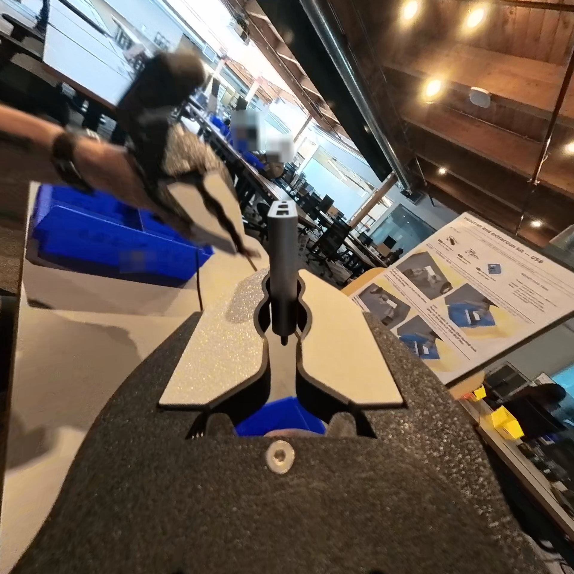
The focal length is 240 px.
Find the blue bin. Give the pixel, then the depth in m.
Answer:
(102, 248), 0.448 m

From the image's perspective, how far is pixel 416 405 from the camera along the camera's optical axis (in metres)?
0.063

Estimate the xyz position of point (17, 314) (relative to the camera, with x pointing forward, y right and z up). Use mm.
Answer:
(323, -362, -37)

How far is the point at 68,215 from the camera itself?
0.378 m

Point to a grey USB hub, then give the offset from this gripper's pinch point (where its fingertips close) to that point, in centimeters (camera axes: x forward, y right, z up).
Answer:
(282, 242), offset (-5.5, 0.0, 0.8)

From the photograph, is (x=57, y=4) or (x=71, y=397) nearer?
(x=71, y=397)

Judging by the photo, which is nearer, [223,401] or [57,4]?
[223,401]

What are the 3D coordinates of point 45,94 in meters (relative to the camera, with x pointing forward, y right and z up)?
(1.618, -1.622, 1.297)

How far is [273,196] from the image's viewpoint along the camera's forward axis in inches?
105.84

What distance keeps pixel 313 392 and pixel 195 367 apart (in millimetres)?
36

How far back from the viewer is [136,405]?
6.3cm

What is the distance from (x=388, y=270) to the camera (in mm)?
623

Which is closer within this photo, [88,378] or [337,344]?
[337,344]

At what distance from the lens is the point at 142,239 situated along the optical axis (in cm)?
46.3

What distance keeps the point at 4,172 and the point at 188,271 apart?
1.130 feet

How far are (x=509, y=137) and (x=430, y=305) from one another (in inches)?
185.03

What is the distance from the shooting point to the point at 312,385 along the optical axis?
0.225 feet

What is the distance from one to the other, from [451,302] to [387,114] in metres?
5.812

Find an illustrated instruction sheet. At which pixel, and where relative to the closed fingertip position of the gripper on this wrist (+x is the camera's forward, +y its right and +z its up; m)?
(459, 292), offset (0.372, 0.373, -0.020)

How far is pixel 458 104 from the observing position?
3.816 metres
